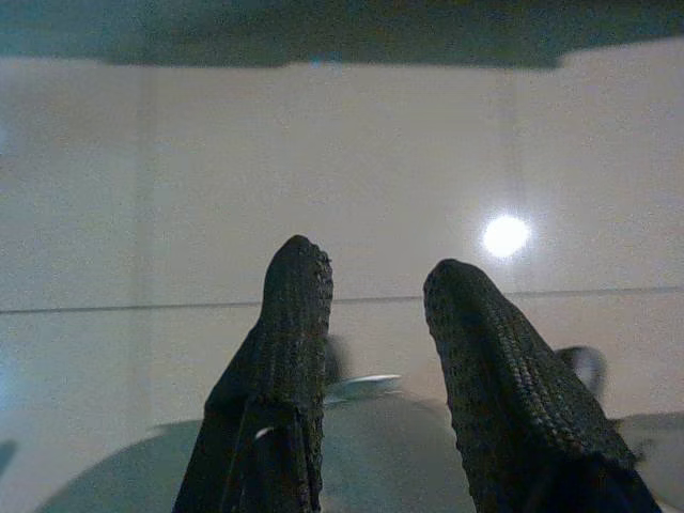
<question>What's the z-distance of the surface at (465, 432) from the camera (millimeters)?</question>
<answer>Approx. 77 mm.</answer>
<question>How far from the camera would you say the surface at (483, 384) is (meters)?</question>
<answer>Approx. 0.070 m.</answer>
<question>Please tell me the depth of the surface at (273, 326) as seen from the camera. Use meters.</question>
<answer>Approx. 0.070 m.</answer>
